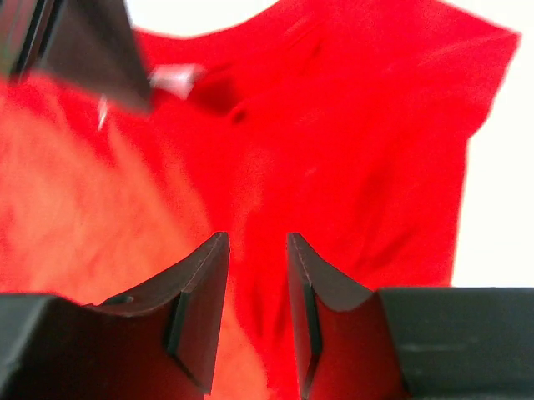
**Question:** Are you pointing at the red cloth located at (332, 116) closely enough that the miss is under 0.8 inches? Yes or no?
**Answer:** no

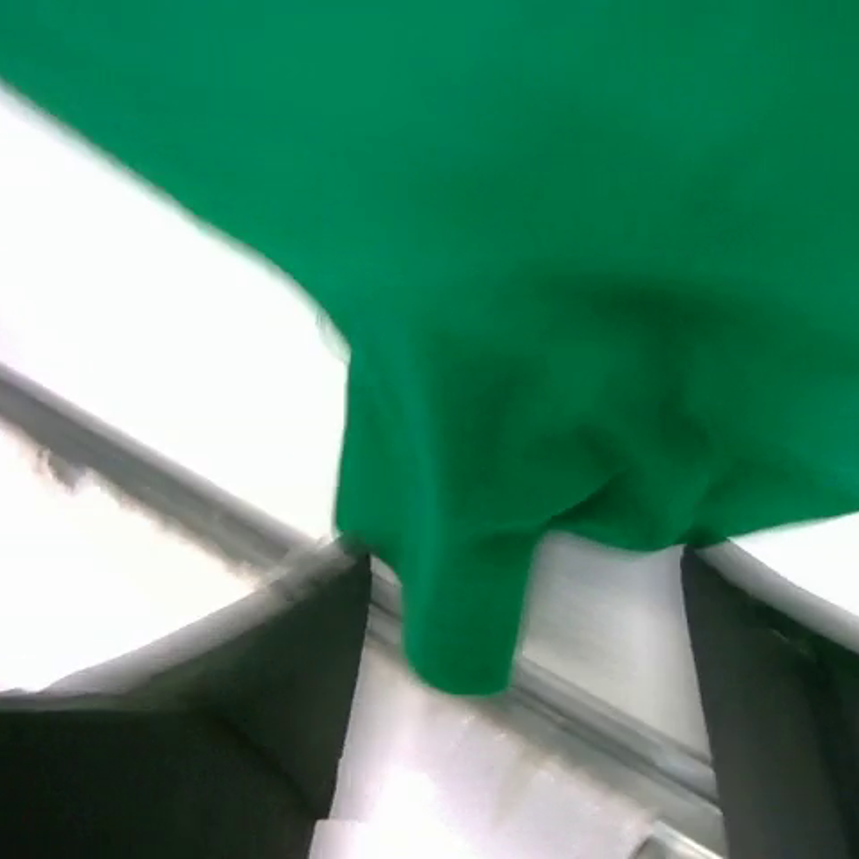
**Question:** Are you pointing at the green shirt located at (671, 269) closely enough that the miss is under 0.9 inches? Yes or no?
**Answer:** no

